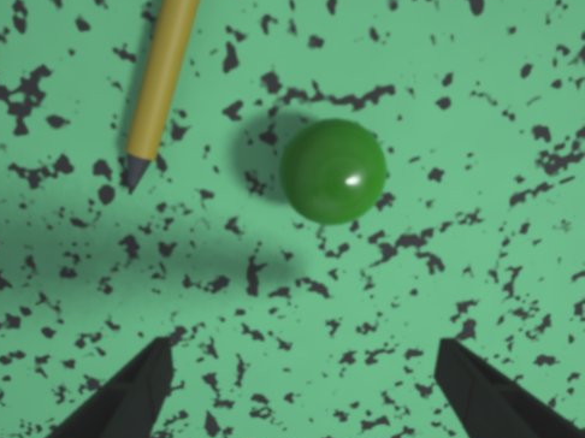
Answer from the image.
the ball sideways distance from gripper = 0.9 cm to the right.
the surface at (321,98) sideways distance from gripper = 1.0 cm to the right.
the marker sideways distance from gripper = 5.2 cm to the left.
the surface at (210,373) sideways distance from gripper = 4.4 cm to the left.
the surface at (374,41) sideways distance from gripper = 3.0 cm to the right.
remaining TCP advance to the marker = 4.2 cm.
